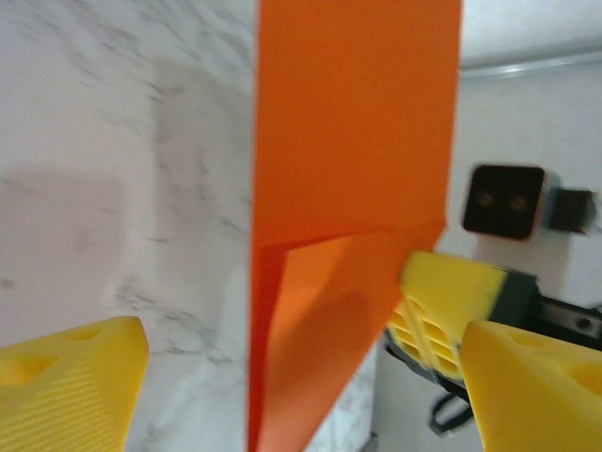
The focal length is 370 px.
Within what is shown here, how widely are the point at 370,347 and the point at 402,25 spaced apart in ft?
0.385

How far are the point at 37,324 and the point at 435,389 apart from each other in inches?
26.17

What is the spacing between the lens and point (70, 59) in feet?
0.583

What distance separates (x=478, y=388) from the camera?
0.085 metres

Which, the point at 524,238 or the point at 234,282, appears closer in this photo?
the point at 524,238

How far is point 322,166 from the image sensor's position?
114mm

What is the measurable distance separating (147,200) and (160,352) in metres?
0.097

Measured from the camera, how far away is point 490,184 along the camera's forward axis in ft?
0.688

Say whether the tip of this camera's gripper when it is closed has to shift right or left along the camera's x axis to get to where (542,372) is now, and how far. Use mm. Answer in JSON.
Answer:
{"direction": "right", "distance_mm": 42}

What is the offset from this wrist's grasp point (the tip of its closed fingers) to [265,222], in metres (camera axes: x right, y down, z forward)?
(-0.010, -0.030, 0.007)

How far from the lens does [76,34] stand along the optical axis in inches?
7.08

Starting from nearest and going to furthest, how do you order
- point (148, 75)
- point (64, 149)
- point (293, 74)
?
point (293, 74), point (64, 149), point (148, 75)

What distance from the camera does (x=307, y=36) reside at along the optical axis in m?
0.105

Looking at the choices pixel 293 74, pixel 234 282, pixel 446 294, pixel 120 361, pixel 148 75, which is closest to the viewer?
pixel 120 361

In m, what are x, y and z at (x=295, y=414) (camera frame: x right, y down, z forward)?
(-0.001, 0.062, 0.119)

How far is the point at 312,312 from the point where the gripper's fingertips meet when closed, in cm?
1.8

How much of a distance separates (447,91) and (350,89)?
0.059 m

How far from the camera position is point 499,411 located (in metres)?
0.076

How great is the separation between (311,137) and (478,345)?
2.77 inches

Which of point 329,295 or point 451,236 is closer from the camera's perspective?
point 329,295

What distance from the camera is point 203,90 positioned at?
0.851 ft

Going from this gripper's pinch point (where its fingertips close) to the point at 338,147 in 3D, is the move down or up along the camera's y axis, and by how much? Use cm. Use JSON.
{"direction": "up", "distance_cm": 5.4}

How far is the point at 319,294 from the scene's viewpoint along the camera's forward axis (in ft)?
0.370

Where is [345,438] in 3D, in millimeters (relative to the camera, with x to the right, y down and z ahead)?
(69, 324, 553)

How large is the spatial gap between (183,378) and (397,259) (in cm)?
18.6

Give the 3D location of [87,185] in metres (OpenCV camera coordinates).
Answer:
(-0.109, -0.020, 0.188)

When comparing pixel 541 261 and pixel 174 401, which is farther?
pixel 174 401
